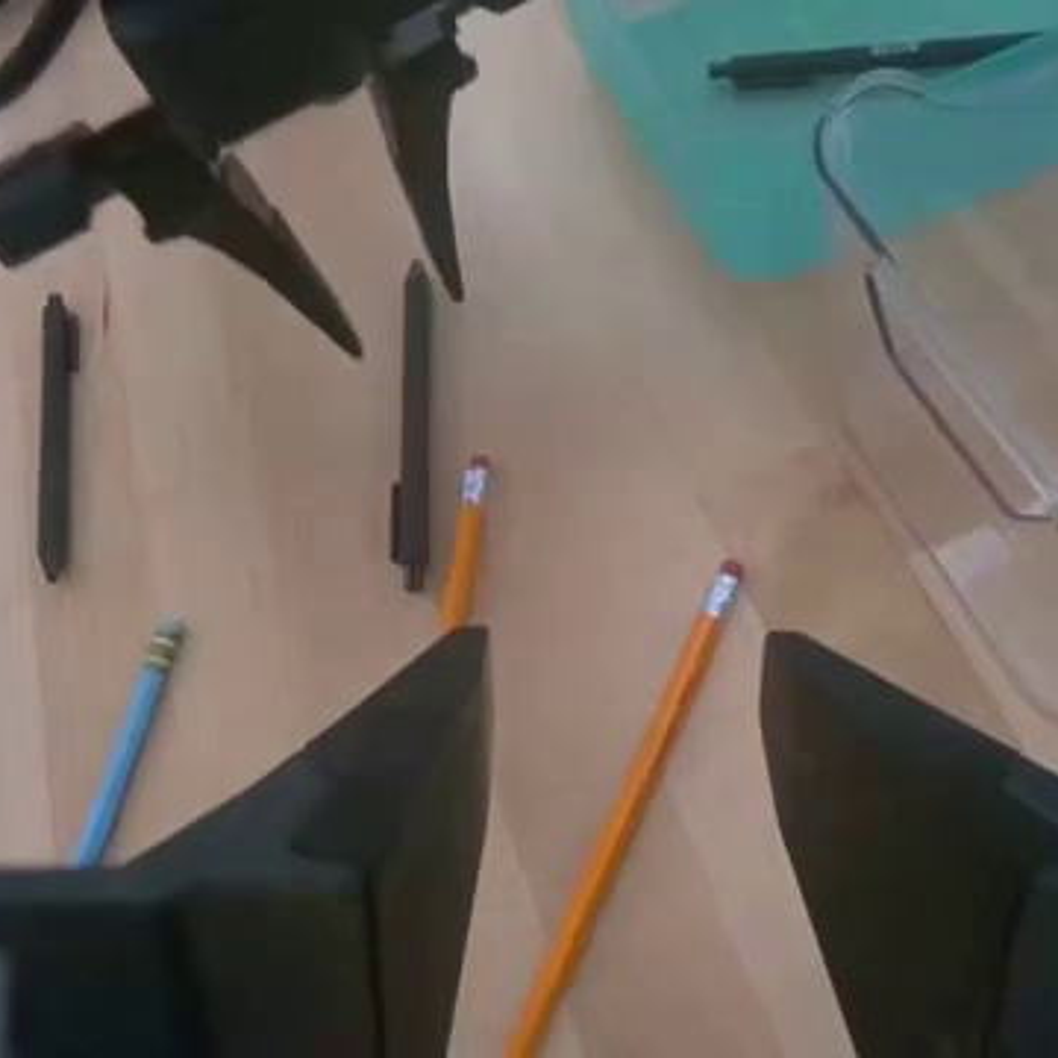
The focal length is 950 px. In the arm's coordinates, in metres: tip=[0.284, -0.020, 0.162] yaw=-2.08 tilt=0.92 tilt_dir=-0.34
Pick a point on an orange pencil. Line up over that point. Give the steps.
Orange pencil: pixel (689, 671)
Where the gripper would land: (729, 924)
Error right in the picture ~ -0.005 m
Error up in the picture ~ 0.070 m
Picture right, in the arm's axes = (cos(yaw), sin(yaw)) = (cos(-2.08), sin(-2.08)) = (-0.487, -0.873)
Picture up, in the arm's axes = (-sin(yaw), cos(yaw)) = (0.873, -0.487)
Move = error right * picture right + error up * picture up = -0.005 * (-0.487, -0.873) + 0.070 * (0.873, -0.487) = (0.064, -0.030) m
Target = tip + move = (0.284, -0.020) + (0.064, -0.030) = (0.348, -0.050) m
Length of the move = sqrt(0.064**2 + (-0.030)**2) = 0.071 m
Lined up already (within 0.02 m)? 0.071 >= 0.02, so no
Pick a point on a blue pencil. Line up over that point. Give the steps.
Blue pencil: pixel (168, 636)
Where the gripper would land: (729, 924)
Error right in the picture ~ -0.179 m
Error up in the picture ~ 0.096 m
Picture right, in the arm's axes = (cos(yaw), sin(yaw)) = (cos(-2.08), sin(-2.08)) = (-0.487, -0.873)
Picture up, in the arm's axes = (-sin(yaw), cos(yaw)) = (0.873, -0.487)
Move = error right * picture right + error up * picture up = -0.179 * (-0.487, -0.873) + 0.096 * (0.873, -0.487) = (0.171, 0.110) m
Target = tip + move = (0.284, -0.020) + (0.171, 0.110) = (0.455, 0.090) m
Length of the move = sqrt(0.171**2 + 0.110**2) = 0.203 m
Lined up already (within 0.02 m)? 0.203 >= 0.02, so no
